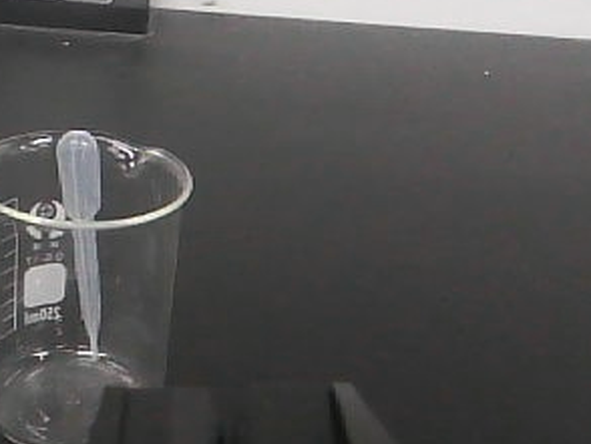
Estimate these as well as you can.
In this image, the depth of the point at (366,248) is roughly 52 cm.
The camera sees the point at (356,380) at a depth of 41 cm.
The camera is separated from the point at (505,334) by 46 cm.
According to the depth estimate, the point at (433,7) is 93 cm from the camera.
